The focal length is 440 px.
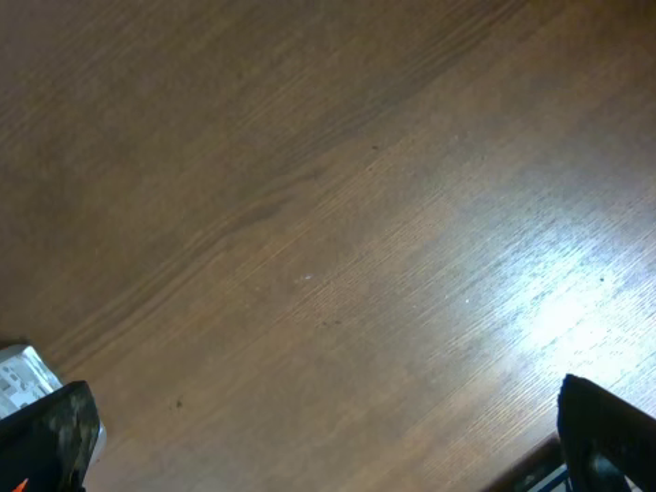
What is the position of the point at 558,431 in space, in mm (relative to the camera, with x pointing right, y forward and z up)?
(45, 89, -36)

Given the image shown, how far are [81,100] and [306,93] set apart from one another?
0.179 metres

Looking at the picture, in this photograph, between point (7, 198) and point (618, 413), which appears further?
point (7, 198)

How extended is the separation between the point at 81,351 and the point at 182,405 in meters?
0.096

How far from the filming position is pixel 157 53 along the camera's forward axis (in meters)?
0.341

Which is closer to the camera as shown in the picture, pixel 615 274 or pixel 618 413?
pixel 618 413

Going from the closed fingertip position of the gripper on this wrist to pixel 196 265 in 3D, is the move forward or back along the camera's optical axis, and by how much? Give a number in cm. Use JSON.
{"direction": "forward", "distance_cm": 26.6}

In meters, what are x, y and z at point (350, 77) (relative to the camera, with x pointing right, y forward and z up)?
(0.018, 0.353, 0.135)

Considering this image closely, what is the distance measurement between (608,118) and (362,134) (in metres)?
0.205

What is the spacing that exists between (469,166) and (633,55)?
0.527ft

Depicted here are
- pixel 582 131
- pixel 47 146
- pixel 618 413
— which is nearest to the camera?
pixel 618 413

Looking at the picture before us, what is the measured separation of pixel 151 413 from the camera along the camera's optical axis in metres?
0.372

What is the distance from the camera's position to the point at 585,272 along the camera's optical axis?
15.16 inches

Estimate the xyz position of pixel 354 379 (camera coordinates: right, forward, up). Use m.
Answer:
(0.022, 0.381, -0.114)

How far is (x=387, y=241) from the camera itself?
370mm

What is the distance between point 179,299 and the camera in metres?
0.363

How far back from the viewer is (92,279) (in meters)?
0.356

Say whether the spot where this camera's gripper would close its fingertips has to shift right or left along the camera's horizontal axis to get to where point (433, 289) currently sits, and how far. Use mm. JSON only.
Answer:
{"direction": "right", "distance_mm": 93}

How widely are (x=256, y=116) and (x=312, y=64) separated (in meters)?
0.060

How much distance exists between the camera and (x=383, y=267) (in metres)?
0.372

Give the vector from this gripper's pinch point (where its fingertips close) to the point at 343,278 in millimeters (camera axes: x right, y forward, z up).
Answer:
(17, 276, 8)

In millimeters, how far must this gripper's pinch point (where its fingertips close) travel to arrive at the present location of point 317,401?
303

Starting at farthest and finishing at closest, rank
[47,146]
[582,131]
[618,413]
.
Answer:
[582,131], [47,146], [618,413]

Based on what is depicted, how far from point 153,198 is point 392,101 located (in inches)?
8.19

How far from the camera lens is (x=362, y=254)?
37.0 centimetres

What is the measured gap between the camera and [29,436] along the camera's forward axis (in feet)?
0.221
